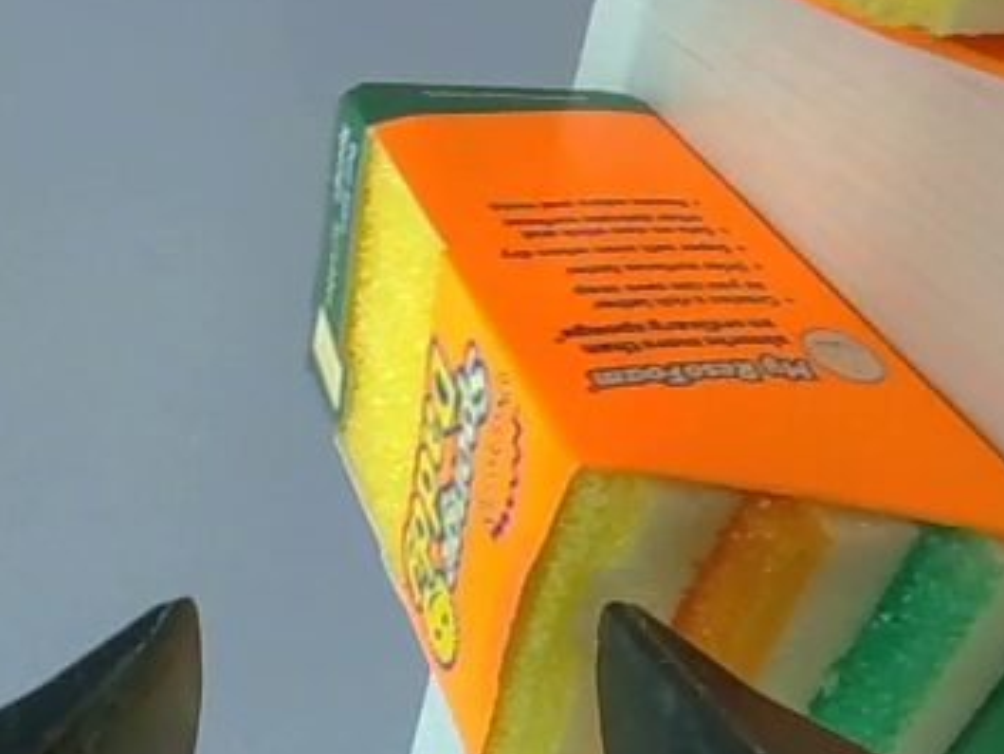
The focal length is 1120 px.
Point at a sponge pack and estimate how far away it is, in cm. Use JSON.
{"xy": [601, 396], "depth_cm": 15.2}
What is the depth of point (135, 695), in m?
0.12
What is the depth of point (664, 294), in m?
0.18
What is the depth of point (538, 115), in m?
0.22
